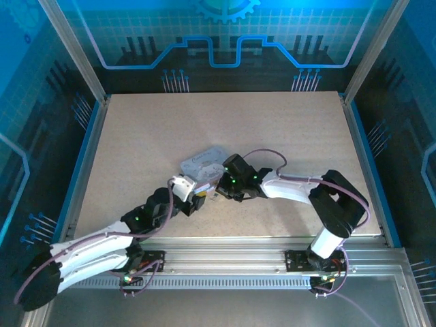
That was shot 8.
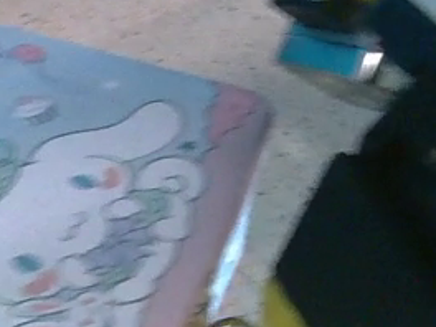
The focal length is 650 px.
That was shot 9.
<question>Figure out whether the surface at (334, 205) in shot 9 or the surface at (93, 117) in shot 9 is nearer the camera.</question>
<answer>surface at (334, 205) in shot 9</answer>
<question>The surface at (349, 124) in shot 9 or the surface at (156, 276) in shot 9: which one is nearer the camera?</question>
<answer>surface at (156, 276) in shot 9</answer>
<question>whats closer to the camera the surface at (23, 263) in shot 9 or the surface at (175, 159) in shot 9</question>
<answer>surface at (23, 263) in shot 9</answer>
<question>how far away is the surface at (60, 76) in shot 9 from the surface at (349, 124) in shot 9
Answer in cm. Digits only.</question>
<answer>17.2</answer>
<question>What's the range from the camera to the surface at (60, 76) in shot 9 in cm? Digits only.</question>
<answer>23.7</answer>
